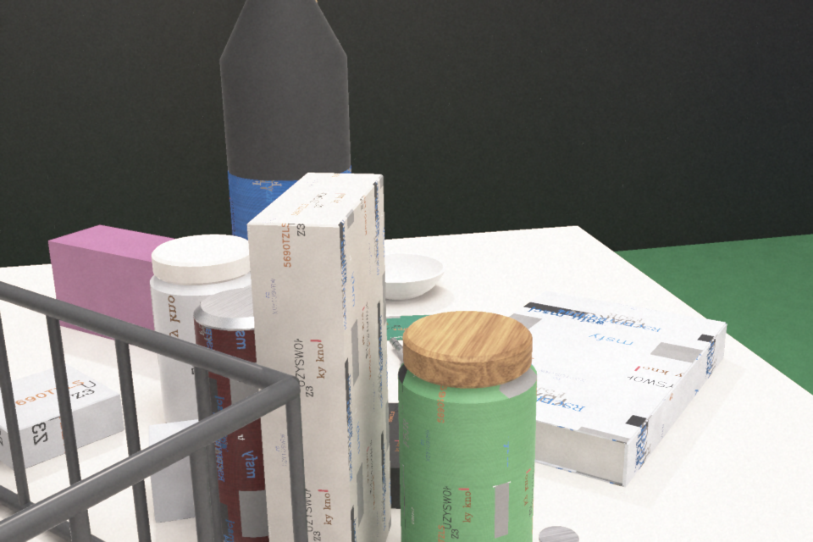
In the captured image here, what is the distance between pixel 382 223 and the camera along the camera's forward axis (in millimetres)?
473

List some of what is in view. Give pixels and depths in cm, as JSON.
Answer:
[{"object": "box", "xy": [44, 416], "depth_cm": 60.5}, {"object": "bowl", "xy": [411, 271], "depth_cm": 92.1}]

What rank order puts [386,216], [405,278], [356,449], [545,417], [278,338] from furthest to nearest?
[386,216], [405,278], [545,417], [356,449], [278,338]

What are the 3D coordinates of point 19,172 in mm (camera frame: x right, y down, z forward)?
(-1196, -305, 2977)

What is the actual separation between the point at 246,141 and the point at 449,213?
106.51 inches

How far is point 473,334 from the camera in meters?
0.431

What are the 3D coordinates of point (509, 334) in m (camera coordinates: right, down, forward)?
(0.046, 0.029, 0.431)

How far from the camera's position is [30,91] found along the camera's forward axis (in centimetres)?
291.3

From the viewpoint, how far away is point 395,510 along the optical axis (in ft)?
1.796

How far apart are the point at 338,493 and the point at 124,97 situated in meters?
2.767

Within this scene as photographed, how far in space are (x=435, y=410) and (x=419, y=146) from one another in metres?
2.868

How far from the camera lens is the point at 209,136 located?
3.076 metres

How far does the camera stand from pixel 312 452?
418mm

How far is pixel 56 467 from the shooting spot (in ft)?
1.965

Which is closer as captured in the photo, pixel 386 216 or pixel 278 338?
pixel 278 338

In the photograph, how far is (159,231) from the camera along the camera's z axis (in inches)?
123.30

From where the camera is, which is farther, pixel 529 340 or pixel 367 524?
pixel 367 524

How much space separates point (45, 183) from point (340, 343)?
284.4 centimetres
